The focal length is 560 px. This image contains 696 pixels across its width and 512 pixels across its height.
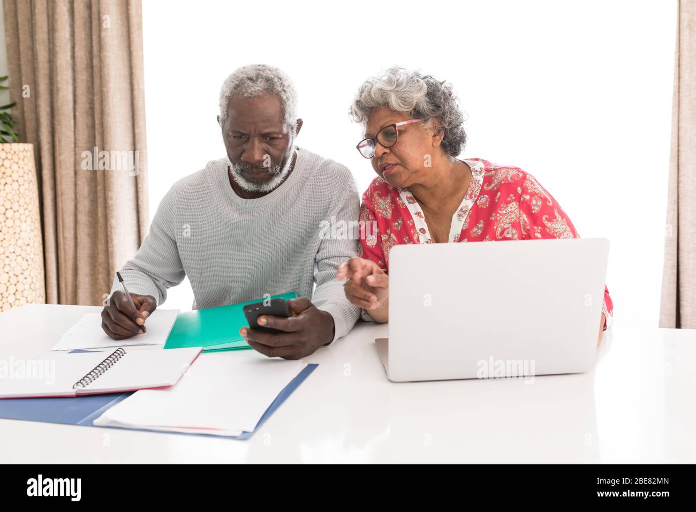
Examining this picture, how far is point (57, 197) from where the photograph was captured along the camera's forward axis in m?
3.16

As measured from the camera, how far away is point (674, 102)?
8.18ft

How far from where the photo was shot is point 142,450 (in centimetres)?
83

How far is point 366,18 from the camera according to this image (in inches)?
111

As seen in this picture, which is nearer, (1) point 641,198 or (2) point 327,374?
(2) point 327,374

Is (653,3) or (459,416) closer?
(459,416)

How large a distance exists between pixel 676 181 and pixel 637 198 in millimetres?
181

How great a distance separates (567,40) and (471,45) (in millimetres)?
439

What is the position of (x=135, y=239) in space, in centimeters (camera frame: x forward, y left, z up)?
(314, 119, 9)

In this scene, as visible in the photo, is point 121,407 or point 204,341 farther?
point 204,341

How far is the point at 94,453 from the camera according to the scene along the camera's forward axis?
830mm

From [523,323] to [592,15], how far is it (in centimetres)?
215

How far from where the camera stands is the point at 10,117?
3109 millimetres

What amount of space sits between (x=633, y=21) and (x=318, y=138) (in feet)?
5.15

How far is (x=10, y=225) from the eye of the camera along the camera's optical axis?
282cm

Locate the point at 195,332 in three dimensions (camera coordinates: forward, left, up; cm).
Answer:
(136, 37, -19)

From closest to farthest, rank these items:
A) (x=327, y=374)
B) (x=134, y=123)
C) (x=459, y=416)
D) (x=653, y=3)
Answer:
(x=459, y=416)
(x=327, y=374)
(x=653, y=3)
(x=134, y=123)

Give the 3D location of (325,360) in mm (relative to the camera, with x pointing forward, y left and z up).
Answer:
(1213, 49, -225)

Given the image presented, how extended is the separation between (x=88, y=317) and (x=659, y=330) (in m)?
1.47

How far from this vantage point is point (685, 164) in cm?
250

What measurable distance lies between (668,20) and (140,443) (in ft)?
9.15

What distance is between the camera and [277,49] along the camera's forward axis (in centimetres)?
292

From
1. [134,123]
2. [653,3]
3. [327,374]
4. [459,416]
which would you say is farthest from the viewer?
[134,123]
